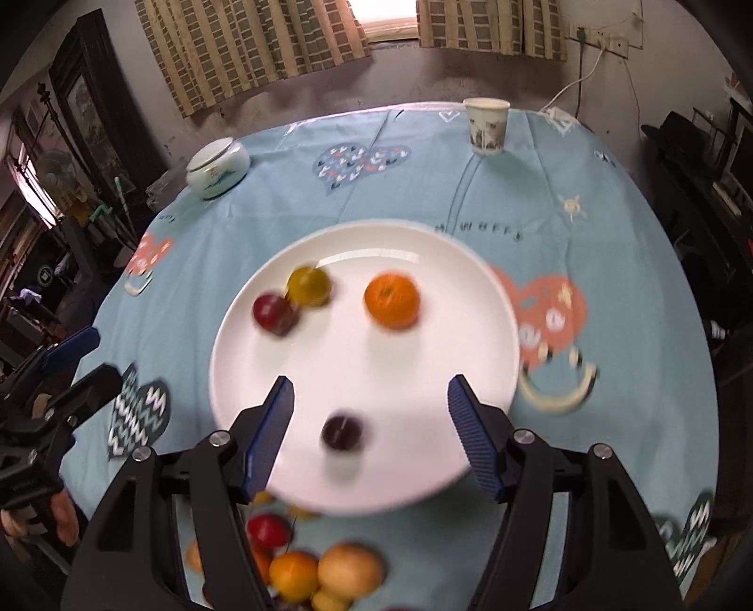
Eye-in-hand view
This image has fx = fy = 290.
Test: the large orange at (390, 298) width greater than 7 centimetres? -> No.
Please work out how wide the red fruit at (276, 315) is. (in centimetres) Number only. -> 4.1
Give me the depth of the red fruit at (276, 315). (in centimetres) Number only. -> 24.3
